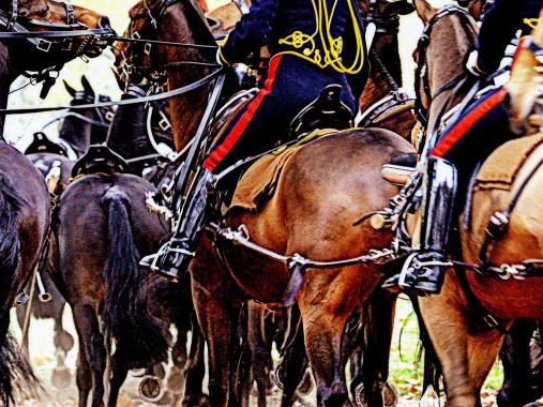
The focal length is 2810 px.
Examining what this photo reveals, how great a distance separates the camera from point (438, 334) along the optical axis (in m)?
15.6

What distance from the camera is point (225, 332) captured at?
1926 cm

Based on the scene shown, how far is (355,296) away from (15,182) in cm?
263

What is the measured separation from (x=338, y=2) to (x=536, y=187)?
5.13 m

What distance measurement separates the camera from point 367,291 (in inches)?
679

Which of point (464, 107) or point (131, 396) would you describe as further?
point (131, 396)

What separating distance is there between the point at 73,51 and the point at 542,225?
8.05 m

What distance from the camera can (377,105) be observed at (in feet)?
71.6

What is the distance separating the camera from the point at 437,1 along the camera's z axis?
67.7 metres

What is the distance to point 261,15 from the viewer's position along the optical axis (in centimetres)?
1768

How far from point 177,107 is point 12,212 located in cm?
243

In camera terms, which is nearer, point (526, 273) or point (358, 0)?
point (526, 273)

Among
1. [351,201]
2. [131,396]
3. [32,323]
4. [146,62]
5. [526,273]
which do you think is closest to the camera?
[526,273]

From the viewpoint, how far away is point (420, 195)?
1510 cm

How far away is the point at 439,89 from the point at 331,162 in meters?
0.92

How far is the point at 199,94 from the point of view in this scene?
65.7 feet

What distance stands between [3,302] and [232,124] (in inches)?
76.2

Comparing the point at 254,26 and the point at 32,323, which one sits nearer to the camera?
the point at 254,26

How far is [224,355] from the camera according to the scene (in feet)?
62.6

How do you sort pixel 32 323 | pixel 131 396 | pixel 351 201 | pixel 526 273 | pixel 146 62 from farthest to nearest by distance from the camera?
1. pixel 32 323
2. pixel 131 396
3. pixel 146 62
4. pixel 351 201
5. pixel 526 273

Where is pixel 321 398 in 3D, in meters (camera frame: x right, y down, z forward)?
(0.30, 1.16, 16.61)

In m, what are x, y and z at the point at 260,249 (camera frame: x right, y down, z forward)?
(-0.07, 0.29, 17.71)

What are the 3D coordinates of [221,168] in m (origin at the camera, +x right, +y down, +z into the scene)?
(-0.33, -0.23, 18.43)
